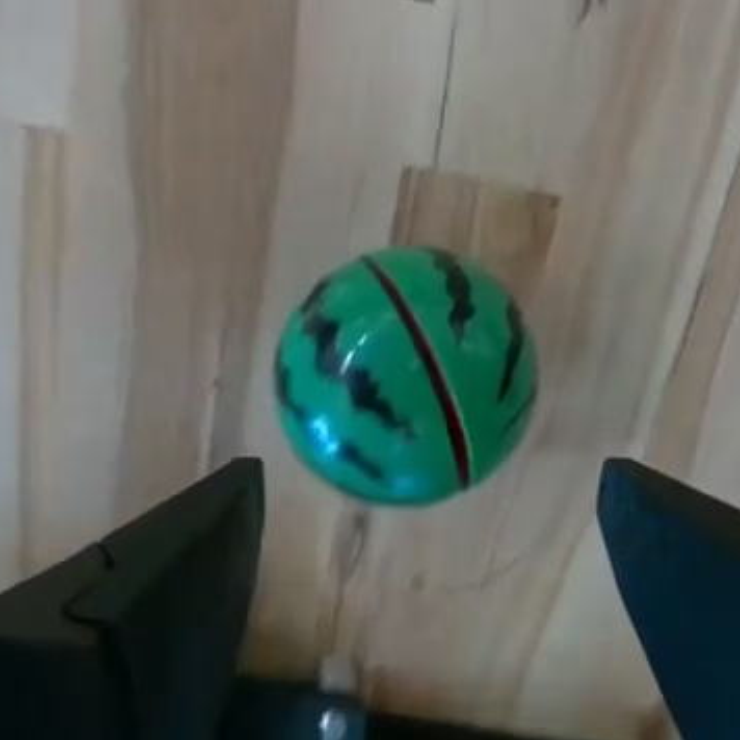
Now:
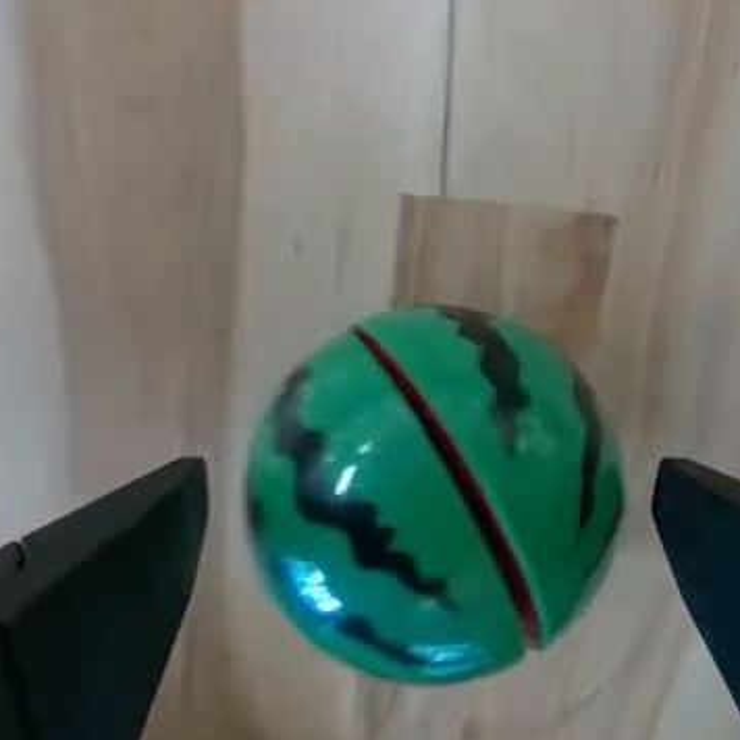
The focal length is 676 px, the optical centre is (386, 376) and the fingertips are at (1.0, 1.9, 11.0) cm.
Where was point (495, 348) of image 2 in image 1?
[456, 277]
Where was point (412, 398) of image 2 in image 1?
[400, 306]
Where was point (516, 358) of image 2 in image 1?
[468, 285]
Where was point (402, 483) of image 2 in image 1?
[387, 358]
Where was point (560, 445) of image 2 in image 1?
[496, 344]
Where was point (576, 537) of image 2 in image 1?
[501, 408]
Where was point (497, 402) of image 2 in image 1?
[453, 313]
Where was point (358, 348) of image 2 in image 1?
[366, 270]
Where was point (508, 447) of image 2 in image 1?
[461, 342]
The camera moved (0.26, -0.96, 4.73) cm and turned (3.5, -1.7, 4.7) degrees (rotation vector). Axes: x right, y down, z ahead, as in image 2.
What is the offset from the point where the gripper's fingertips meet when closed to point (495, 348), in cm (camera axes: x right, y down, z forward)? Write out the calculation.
Match in image 1: (456, 277)
Lens distortion: small
With the camera's turn undone = (456, 277) rotated by (-3.5, 1.7, -4.7) degrees = (469, 312)
Shift in y = 312 − 348 = -36 px
Pixels from centre = 312 − 376 = -64 px
Depth = (focal length × move down − pixels from centre × move ahead) ÷ shift = (676 × (-0.96) − (-64) × 4.73) ÷ (-36) = (-648.96 − (-302.72)) ÷ (-36) = -346.24 ÷ (-36) = 9.6 cm
Right of the camera = (x − centre x) × depth ÷ focal length = (495 − 386) × 9.6 ÷ 676 = 1.5 cm
Down from the camera = (y − centre y) × depth ÷ focal length = (348 − 376) × 9.6 ÷ 676 = -0.4 cm
From the fingertips = (right, down, depth) − fingertips = (1.5, -0.4, 9.6) − (1.0, 1.9, 11.0) = (0.5, -2.3, -1.4) cm
If I closed now, would that point be between the fingertips? no
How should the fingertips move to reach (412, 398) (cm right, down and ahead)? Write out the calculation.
Match in image 1: (400, 306)
Lens distortion: small
With the camera's turn undone = (400, 306) rotated by (-3.5, 1.7, -4.7) degrees = (416, 346)
Shift in y = 346 − 398 = -52 px
Pixels from centre = 346 − 376 = -30 px
Depth = (focal length × move down − pixels from centre × move ahead) ÷ shift = (676 × (-0.96) − (-30) × 4.73) ÷ (-52) = (-648.96 − (-141.9)) ÷ (-52) = -507.06 ÷ (-52) = 9.8 cm
Right of the camera = (x − centre x) × depth ÷ focal length = (412 − 386) × 9.8 ÷ 676 = 0.4 cm
Down from the camera = (y − centre y) × depth ÷ focal length = (398 − 376) × 9.8 ÷ 676 = 0.3 cm
From the fingertips = (right, down, depth) − fingertips = (0.4, 0.3, 9.8) − (1.0, 1.9, 11.0) = (-0.6, -1.6, -1.2) cm
If I closed now, would that point be between the fingertips? no
